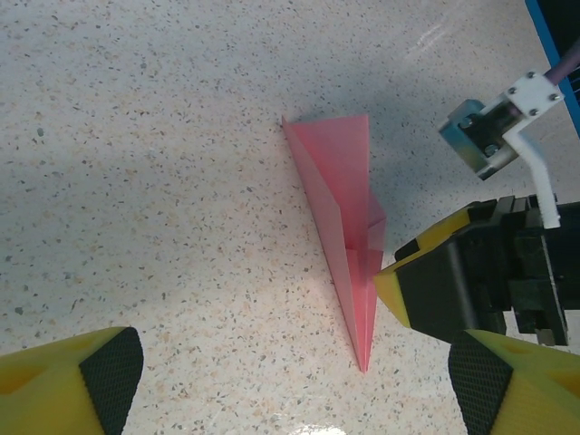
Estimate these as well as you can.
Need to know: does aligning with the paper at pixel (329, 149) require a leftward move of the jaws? nope
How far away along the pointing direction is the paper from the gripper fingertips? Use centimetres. ~23.6 cm
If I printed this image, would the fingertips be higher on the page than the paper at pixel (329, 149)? nope
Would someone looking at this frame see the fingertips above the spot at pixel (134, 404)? yep
